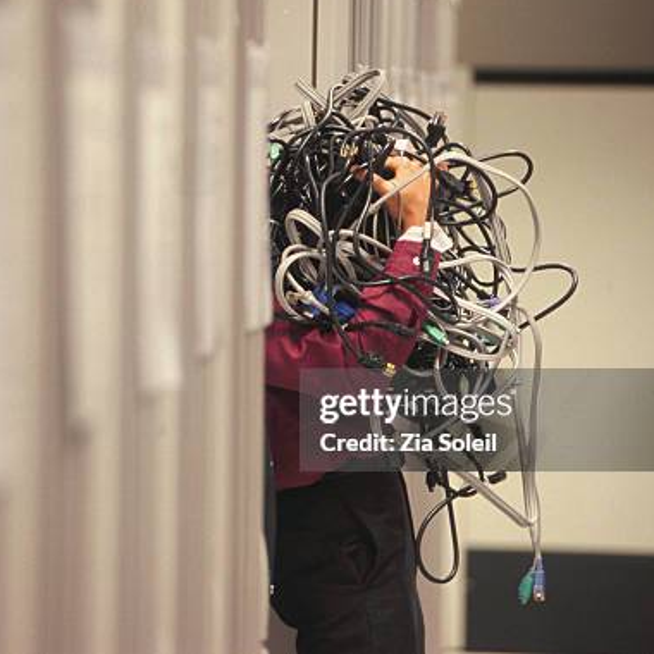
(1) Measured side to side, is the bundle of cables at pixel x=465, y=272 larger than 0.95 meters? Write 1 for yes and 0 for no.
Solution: 0
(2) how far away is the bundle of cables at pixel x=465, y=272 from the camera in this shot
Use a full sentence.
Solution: The range from the camera to the bundle of cables at pixel x=465, y=272 is 356.9 centimeters.
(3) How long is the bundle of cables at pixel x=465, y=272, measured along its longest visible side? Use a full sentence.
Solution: The longest measurement of the bundle of cables at pixel x=465, y=272 is around 88.0 centimeters.
